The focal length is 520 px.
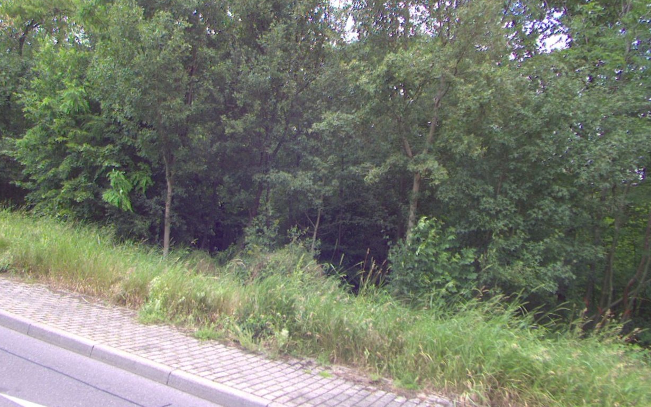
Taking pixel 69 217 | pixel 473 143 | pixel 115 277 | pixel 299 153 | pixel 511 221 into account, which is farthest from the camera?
pixel 69 217

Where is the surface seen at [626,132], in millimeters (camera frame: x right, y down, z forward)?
(4841, -1089, 9168)

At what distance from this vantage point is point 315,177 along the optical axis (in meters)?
12.6

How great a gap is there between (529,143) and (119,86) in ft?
30.1

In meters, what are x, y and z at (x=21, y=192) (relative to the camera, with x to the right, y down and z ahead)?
(-10.88, -0.39, 17.60)

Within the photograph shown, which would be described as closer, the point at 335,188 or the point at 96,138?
the point at 335,188

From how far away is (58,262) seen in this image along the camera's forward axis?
7553 millimetres

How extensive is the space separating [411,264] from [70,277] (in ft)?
18.8

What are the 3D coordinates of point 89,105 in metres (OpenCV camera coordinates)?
(-6.81, -2.72, 14.49)

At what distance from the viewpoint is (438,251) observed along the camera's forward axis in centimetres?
960

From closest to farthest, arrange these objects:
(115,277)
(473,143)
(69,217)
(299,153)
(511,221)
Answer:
(115,277) < (473,143) < (511,221) < (299,153) < (69,217)

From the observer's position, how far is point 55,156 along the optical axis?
1526 cm

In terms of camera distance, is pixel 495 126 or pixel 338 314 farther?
pixel 495 126

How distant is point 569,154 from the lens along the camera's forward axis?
9.36 metres

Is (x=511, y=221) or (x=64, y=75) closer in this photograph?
(x=511, y=221)

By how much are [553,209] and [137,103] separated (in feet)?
28.2

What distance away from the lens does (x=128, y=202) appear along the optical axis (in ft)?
39.4

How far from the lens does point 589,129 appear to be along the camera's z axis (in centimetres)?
927

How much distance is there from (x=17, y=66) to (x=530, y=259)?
17046 millimetres

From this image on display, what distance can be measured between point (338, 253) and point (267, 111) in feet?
21.0

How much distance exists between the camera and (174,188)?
13.0m

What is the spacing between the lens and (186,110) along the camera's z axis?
38.5 ft

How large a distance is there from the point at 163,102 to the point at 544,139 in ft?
25.3
